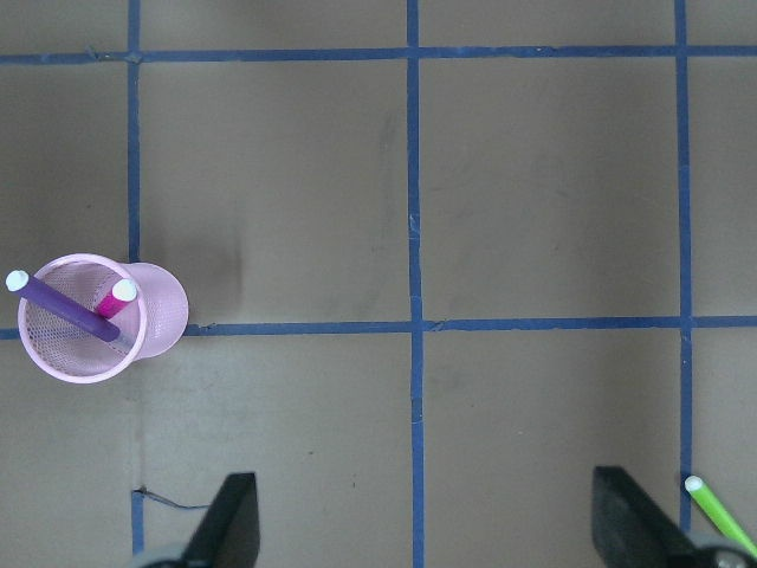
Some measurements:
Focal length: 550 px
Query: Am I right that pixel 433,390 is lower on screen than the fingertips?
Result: no
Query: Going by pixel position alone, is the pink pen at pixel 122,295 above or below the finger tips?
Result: above
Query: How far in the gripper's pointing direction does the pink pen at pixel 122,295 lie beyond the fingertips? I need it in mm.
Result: 207mm
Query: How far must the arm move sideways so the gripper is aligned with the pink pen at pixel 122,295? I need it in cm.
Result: left by 18.3cm
